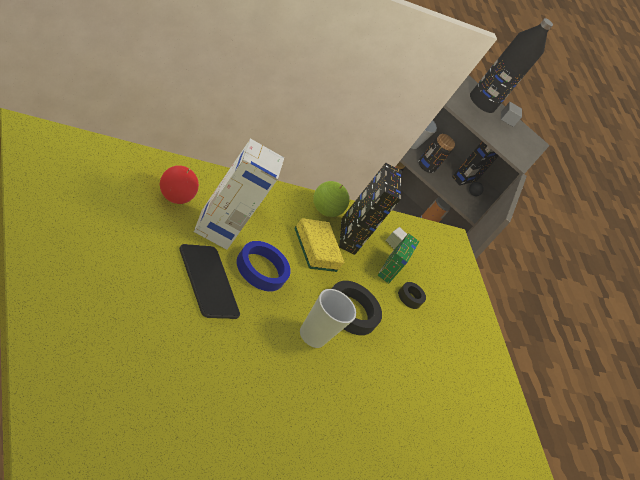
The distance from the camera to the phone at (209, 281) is 7.0 ft.
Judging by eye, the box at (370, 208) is 7.7 ft from the camera.
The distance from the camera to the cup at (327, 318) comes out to 7.0 ft.
